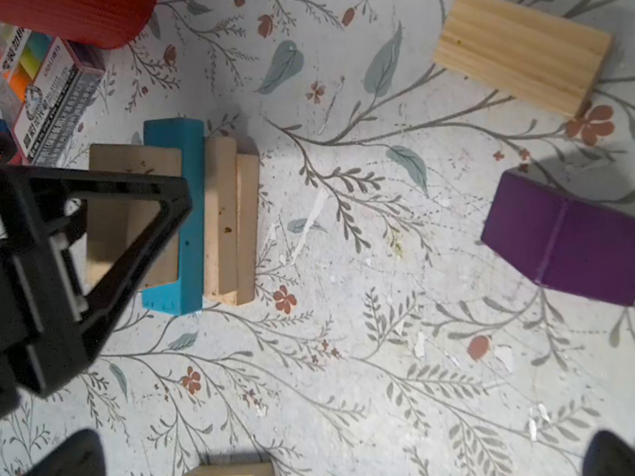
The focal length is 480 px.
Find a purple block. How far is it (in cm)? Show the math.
Location: (571, 239)
Edges: (551, 289), (583, 200)
Size in the image = √((583 - 551)² + (289 - 200)²) = 95 px
Physical size ≈ 3.0 cm
Distance from the camera = focal length × physical size / size in the image = 480 × 3.0 / 95 = 15.2 cm
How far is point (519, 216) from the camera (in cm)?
17.7
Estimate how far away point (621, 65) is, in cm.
17.5
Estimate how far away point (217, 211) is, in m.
0.241
